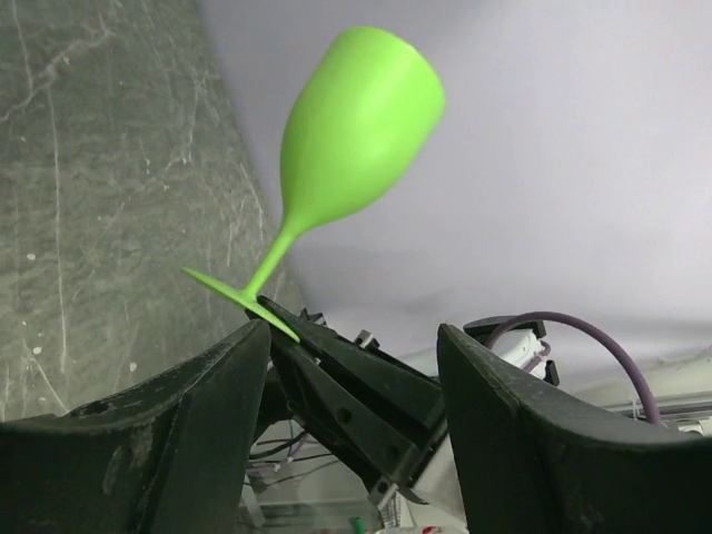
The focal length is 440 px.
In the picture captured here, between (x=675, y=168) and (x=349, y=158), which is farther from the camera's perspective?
(x=675, y=168)

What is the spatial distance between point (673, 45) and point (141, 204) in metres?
0.81

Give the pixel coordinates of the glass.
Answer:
(358, 122)

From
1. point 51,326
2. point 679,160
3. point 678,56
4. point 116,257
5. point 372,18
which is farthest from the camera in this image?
point 372,18

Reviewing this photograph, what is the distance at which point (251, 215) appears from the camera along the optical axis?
0.82 m

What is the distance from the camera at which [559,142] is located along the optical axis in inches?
29.03

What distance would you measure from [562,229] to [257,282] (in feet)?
2.28

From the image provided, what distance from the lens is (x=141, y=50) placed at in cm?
65.8

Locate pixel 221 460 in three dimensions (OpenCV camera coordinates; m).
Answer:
(-0.028, 0.041, 0.093)

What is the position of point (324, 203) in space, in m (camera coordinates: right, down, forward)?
(-0.017, -0.038, 0.247)

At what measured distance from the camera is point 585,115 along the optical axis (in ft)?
2.34

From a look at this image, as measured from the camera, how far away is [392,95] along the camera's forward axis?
0.23 meters

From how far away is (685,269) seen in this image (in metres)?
0.75

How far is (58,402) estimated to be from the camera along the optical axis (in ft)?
1.39

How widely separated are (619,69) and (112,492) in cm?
84.1

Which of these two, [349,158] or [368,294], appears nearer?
[349,158]

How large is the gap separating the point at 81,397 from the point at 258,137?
613 millimetres

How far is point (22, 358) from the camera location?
1.328 feet
